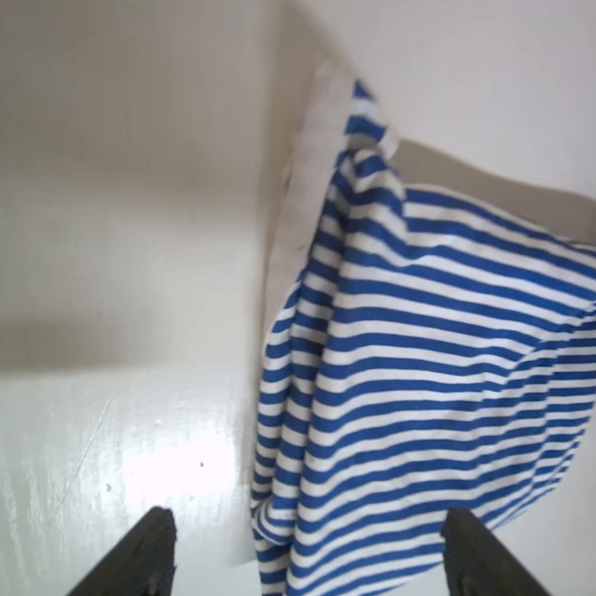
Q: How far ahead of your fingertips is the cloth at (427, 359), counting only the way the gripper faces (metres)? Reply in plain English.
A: Counting only the direction the gripper points, the cloth at (427, 359) is ahead of the jaw tips by 0.071 m.
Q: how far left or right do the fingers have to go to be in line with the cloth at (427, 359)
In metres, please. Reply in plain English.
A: The off-center distance of the cloth at (427, 359) from the gripper centerline is 0.051 m to the right.
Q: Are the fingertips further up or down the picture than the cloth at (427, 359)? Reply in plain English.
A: The fingertips are further down in the picture.
